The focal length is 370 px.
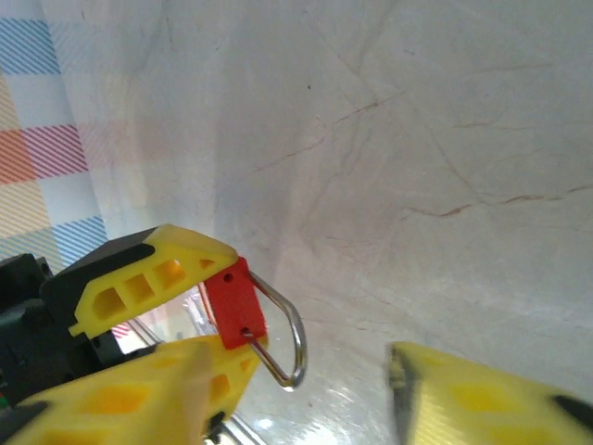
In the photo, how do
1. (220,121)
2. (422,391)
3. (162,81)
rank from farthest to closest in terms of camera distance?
(162,81) → (220,121) → (422,391)

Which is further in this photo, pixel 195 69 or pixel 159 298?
pixel 195 69

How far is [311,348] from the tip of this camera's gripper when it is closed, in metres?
0.150

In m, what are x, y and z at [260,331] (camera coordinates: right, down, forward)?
(-0.014, 0.049, 0.166)

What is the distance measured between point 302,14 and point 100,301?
0.150 m

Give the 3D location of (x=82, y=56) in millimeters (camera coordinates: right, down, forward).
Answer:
(-273, -219, 470)

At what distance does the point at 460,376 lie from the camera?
71 millimetres

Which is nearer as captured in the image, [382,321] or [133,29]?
[382,321]

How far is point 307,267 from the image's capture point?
0.712 ft

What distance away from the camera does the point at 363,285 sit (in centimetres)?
18.4

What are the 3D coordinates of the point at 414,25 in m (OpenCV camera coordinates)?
(0.044, -0.071, 0.129)

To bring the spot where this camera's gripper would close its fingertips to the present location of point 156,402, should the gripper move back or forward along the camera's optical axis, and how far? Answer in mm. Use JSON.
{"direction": "back", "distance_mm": 29}

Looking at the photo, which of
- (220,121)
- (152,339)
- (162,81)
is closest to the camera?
(220,121)

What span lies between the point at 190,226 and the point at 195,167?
0.067 metres

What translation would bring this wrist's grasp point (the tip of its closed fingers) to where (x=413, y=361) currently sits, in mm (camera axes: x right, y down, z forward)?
(24, -6, -15)

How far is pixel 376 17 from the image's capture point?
0.456 ft

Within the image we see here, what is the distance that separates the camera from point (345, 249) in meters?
0.188

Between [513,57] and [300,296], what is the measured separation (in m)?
0.167

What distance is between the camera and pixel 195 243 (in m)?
0.150

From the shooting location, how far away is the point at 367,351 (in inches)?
7.69

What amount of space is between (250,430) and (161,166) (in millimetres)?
277

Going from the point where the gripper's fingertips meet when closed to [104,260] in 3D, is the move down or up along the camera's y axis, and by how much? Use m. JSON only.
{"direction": "up", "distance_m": 0.022}

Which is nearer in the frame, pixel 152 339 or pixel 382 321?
pixel 382 321

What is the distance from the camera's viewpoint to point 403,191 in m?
0.151

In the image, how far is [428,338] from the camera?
0.529 ft

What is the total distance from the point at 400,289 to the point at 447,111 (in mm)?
80

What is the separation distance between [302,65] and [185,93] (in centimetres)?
13.4
